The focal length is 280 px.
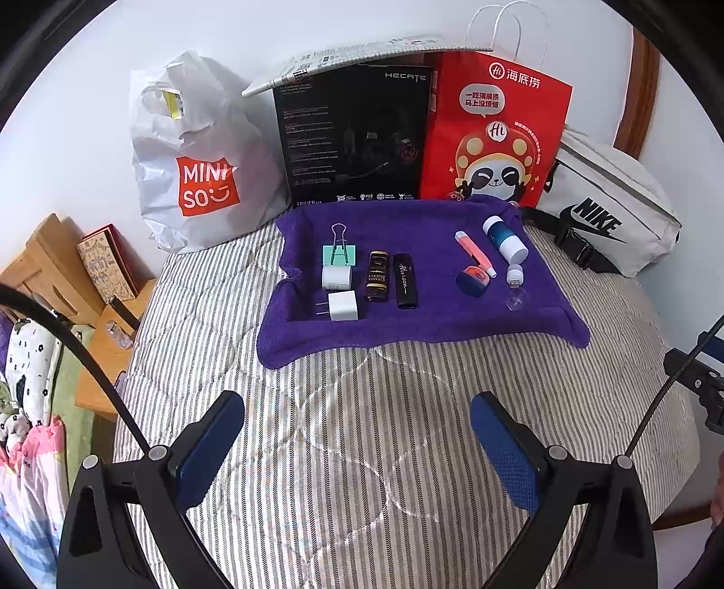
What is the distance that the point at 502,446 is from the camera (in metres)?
0.079

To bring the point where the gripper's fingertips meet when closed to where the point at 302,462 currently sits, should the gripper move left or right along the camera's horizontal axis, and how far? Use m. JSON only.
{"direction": "left", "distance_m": 0.049}

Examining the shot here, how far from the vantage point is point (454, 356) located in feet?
0.911

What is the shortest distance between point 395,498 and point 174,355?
0.955ft

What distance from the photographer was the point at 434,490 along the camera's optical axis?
203 mm

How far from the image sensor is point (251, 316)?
315 mm

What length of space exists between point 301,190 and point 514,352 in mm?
372

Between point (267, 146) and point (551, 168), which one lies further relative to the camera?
point (551, 168)

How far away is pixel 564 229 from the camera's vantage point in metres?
0.358

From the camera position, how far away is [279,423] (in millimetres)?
244

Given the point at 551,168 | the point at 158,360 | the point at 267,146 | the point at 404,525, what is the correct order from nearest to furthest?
1. the point at 404,525
2. the point at 158,360
3. the point at 267,146
4. the point at 551,168

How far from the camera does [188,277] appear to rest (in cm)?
35.7

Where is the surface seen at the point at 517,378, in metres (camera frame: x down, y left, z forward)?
(0.069, -0.174, 0.261)

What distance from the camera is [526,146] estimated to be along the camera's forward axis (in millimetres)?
313

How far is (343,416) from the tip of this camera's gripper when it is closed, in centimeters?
13.2

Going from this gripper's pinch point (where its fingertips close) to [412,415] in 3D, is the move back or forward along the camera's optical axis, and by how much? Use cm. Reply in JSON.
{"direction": "forward", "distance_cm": 11.5}

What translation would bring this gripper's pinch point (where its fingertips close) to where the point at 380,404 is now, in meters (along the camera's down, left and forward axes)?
(0.050, -0.022, 0.123)

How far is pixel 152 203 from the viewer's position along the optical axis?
0.301 meters

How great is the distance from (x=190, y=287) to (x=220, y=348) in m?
0.126

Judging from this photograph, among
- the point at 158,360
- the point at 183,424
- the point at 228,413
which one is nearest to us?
the point at 228,413

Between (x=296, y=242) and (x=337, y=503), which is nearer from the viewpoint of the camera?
(x=337, y=503)

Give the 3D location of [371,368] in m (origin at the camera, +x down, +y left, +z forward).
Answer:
(0.053, -0.015, 0.275)

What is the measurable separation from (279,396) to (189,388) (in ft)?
0.363

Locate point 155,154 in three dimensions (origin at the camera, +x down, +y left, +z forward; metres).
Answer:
(-0.203, 0.255, 0.238)

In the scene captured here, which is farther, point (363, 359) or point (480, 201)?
point (480, 201)

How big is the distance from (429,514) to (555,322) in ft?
0.829

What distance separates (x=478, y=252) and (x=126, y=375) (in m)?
0.503
